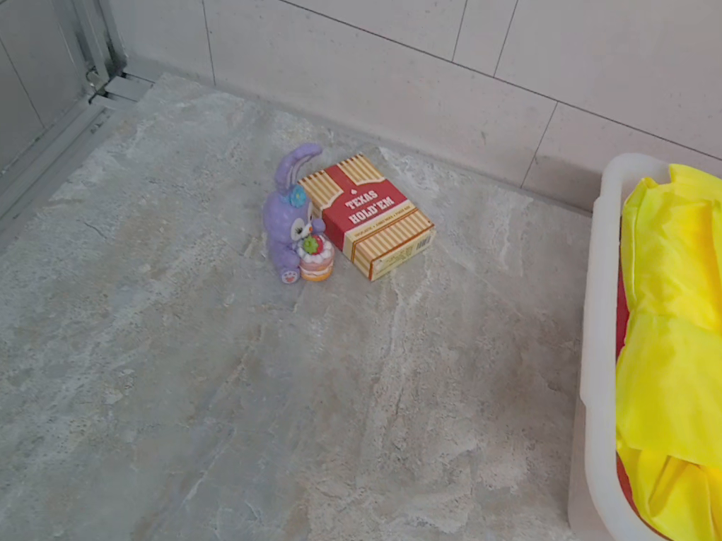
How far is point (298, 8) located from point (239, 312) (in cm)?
24.9

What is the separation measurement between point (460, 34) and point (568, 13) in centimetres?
8.6

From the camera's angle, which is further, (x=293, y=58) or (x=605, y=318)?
(x=293, y=58)

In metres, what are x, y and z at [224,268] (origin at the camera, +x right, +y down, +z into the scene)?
(-0.088, 0.002, 0.351)

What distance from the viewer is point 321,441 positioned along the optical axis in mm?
282

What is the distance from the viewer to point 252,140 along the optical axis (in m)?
0.44

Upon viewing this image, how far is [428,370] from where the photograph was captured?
1.032ft

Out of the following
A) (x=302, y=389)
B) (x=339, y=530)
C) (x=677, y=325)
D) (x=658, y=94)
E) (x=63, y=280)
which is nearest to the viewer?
(x=677, y=325)

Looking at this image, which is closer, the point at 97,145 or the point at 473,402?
the point at 473,402

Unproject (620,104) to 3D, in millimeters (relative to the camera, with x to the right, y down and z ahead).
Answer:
(226, -135, 394)

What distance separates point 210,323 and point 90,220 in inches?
4.40

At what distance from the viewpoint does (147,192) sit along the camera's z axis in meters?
0.39

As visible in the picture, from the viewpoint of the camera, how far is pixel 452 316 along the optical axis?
34.3 cm

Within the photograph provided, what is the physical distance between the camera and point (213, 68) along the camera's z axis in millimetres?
494

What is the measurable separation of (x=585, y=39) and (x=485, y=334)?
237 millimetres

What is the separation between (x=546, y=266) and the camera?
38.1cm

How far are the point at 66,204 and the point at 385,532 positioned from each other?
295 mm

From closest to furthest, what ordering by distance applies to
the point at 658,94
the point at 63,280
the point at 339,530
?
1. the point at 339,530
2. the point at 63,280
3. the point at 658,94

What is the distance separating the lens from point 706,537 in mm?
165

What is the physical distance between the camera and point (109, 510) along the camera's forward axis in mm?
255

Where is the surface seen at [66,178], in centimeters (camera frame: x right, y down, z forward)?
(-19.7, -5.5, 38.9)

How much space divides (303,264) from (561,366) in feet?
0.64

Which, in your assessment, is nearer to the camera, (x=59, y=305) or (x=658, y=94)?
(x=59, y=305)
